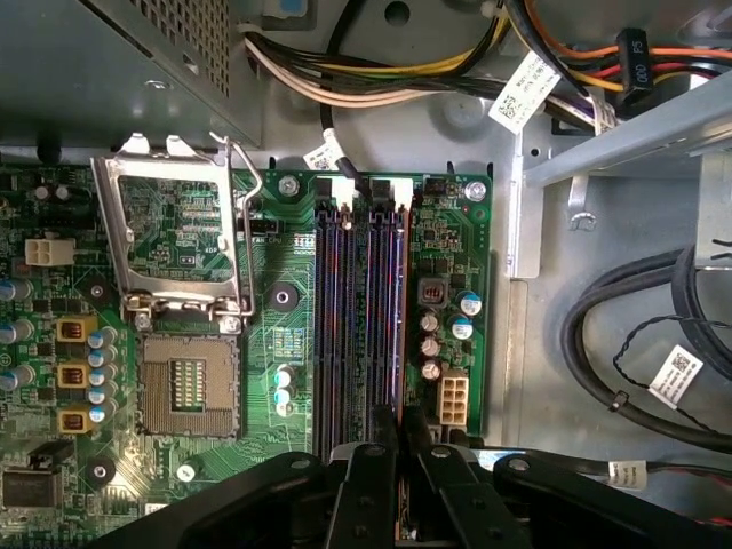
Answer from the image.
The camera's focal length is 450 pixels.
If I'm looking through this camera, how far away is the spot at (291, 388) in centimetres? Reply in plain English.
It's about 17.7 centimeters away.
What's the z-distance of the spot at (381, 365) from the camera in centimetres? Reply in plain English.
It's 16.6 centimeters away.
nearer the camera? the spot at (175, 466) or the spot at (411, 453)
Reply in plain English.
The spot at (411, 453) is closer to the camera.
Which lies at the greater depth: the spot at (41, 113) or the spot at (655, 485)? Reply in plain English.
I think the spot at (655, 485).
what is distance of the spot at (336, 286) to the camera
Measure in centimetres. Reply in plain English.
Depth: 17.2 centimeters.
Distance, the spot at (411, 453) to the spot at (41, 113) in centimetres? Reply in plain English.
Roughly 14.8 centimeters in a straight line.
